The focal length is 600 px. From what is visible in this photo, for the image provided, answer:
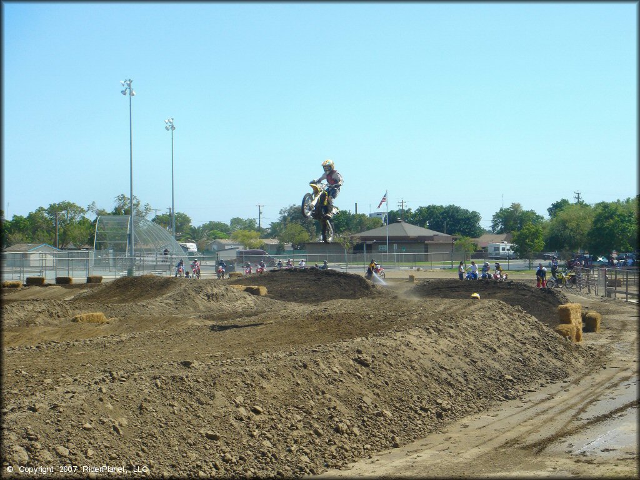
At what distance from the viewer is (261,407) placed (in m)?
9.73

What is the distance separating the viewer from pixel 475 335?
629 inches

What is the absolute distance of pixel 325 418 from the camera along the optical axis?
33.0 ft

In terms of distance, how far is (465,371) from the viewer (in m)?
13.7

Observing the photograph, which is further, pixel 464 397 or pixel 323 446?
pixel 464 397

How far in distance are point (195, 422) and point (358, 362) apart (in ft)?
14.2

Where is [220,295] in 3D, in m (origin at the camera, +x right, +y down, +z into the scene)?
(-4.73, 2.65, 28.38)

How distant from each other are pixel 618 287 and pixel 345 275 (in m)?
15.8

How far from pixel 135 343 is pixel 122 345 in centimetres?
35

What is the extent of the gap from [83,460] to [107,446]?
386 millimetres

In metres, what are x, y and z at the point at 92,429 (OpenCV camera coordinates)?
(-3.06, 2.54, 8.02)

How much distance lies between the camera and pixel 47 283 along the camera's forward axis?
39844 millimetres

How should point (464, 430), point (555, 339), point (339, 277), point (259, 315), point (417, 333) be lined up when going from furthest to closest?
1. point (339, 277)
2. point (259, 315)
3. point (555, 339)
4. point (417, 333)
5. point (464, 430)

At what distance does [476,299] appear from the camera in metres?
22.2

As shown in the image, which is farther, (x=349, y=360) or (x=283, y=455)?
(x=349, y=360)

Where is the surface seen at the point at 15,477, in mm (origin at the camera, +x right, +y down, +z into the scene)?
(-3554, 2780, 6988)

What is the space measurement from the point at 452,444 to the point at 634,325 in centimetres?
1672

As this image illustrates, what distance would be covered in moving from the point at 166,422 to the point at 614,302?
2775 cm

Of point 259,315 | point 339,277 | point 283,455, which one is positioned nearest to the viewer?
point 283,455

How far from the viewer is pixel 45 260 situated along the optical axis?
145 feet

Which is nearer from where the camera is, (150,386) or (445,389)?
(150,386)

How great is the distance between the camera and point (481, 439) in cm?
1016

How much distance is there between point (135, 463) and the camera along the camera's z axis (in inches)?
308
